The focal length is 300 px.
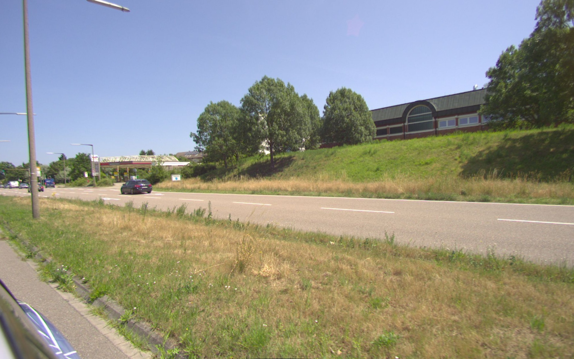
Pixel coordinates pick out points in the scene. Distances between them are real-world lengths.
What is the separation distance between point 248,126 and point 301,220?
2474 cm

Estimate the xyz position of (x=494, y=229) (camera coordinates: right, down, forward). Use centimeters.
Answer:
(496, 116, 698)

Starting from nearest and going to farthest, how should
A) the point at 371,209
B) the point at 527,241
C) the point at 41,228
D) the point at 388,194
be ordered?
the point at 527,241
the point at 41,228
the point at 371,209
the point at 388,194

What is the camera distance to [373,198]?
14.9 meters

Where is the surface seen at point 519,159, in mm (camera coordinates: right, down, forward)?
(14907, -1129, 18805)

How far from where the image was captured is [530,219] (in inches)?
307

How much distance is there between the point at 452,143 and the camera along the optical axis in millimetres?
24012

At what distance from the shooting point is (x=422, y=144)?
25.7 meters

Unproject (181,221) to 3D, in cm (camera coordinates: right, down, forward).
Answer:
(-315, 131, 926)

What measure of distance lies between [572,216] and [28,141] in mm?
17630

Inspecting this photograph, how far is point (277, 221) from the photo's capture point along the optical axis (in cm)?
960

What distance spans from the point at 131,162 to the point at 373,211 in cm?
8136

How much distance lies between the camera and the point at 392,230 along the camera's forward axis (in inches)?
298

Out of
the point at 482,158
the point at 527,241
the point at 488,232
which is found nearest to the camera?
the point at 527,241

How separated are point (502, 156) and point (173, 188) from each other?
101 feet

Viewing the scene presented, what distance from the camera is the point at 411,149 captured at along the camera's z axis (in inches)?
1015

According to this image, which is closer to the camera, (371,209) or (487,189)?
(371,209)

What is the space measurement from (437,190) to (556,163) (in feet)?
29.1

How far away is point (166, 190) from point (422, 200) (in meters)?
27.7

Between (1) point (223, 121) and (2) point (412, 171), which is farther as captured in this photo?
(1) point (223, 121)

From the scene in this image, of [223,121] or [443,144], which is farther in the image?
[223,121]

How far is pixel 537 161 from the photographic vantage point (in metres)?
18.1

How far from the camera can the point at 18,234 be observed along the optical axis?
8.44 metres
